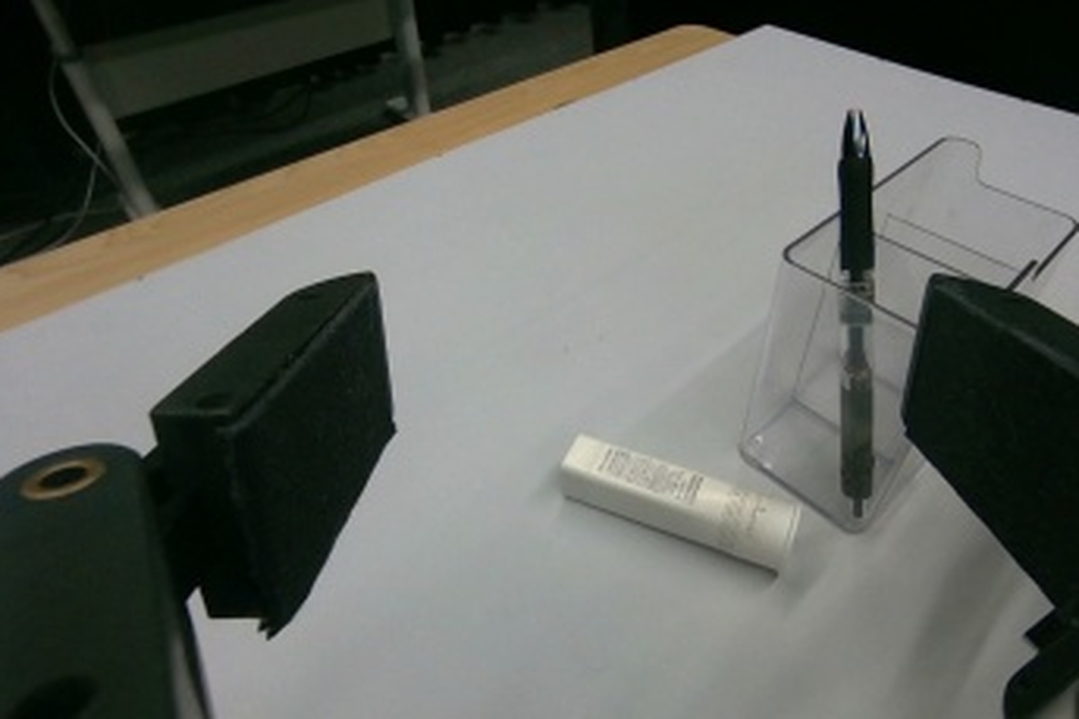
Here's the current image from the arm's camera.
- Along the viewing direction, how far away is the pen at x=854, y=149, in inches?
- Depth: 8.9 inches.
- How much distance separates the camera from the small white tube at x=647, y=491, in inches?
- 9.8 inches.
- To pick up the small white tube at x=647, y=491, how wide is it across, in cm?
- Close to 2.4 centimeters.
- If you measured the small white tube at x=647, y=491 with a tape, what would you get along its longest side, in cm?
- 8.7 centimeters.
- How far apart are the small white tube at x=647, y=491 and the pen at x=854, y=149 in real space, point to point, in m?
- Somewhere around 0.139 meters.
